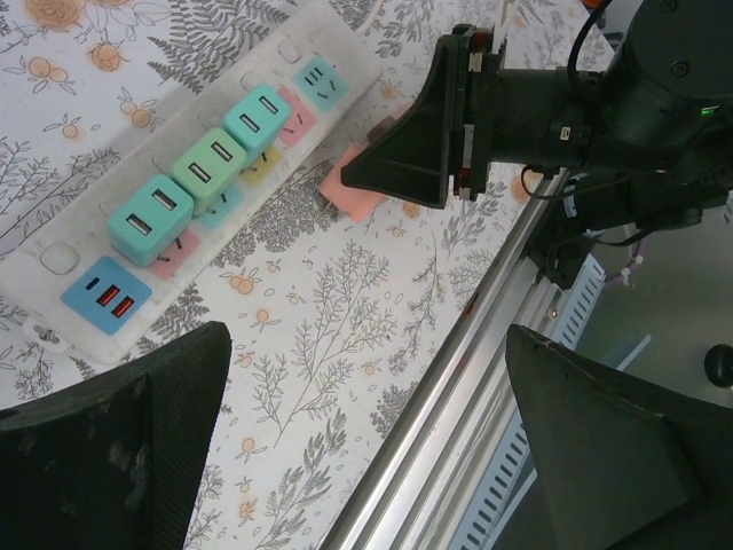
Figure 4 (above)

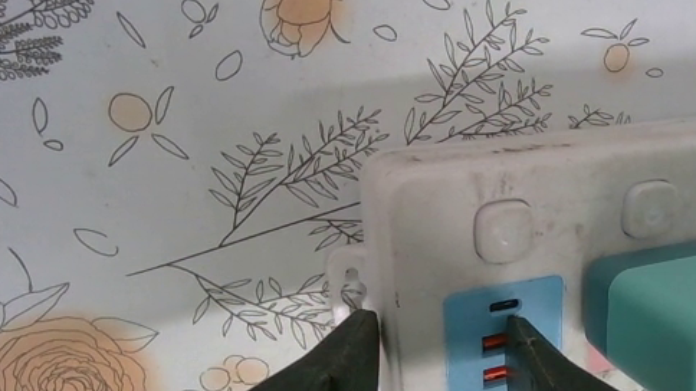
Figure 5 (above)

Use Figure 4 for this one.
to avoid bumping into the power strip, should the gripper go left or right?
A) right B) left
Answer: A
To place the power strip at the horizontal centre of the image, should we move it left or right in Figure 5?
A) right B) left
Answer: B
